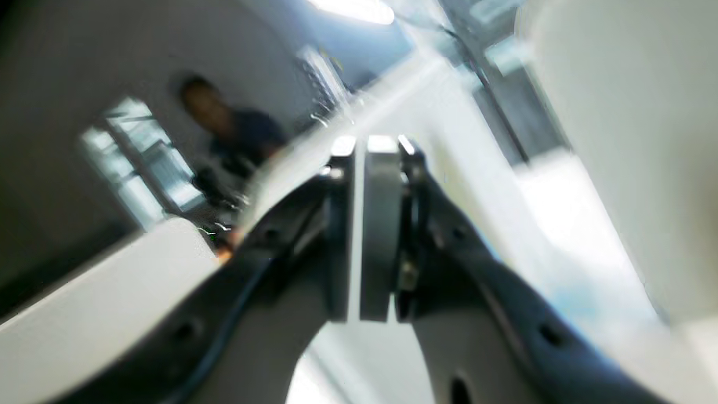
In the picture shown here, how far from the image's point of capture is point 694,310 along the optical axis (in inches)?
20.28

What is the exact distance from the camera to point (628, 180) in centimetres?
48.6

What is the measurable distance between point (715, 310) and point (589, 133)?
0.276 meters

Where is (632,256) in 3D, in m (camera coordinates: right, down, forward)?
(0.346, 0.069, 0.521)

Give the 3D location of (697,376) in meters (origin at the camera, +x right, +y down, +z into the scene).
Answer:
(0.386, 0.199, 0.467)

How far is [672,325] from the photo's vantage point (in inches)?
21.20

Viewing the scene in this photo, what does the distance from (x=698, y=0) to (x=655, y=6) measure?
0.119 ft

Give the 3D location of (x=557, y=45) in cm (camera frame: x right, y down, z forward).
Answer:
(21.7, -17.1, 45.1)

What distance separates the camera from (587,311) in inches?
25.83

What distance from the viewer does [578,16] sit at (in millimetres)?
433

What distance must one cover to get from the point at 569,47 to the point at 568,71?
2.6 cm

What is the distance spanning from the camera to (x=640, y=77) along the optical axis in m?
0.437

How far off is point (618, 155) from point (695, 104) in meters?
0.089

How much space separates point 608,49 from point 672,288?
309 millimetres

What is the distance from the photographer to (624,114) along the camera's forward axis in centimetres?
45.8

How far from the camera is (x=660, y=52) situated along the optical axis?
421mm

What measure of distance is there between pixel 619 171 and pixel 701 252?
13.9 cm

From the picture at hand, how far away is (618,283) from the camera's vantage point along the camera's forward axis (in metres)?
0.661
